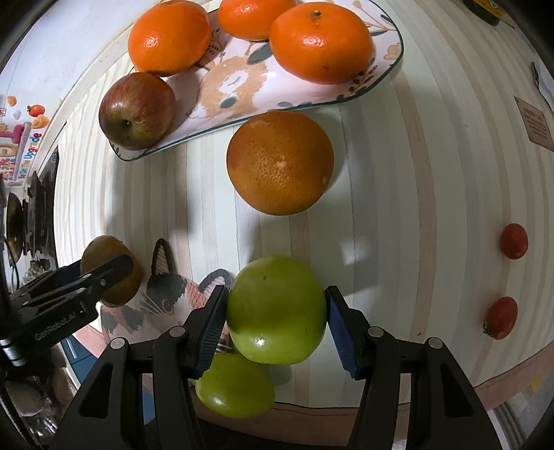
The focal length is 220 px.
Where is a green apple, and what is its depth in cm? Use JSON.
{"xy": [276, 306], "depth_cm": 9.2}
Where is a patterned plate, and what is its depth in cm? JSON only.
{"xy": [237, 81], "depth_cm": 13.3}
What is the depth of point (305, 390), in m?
0.142
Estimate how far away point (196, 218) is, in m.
0.159
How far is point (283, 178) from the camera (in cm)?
8.6
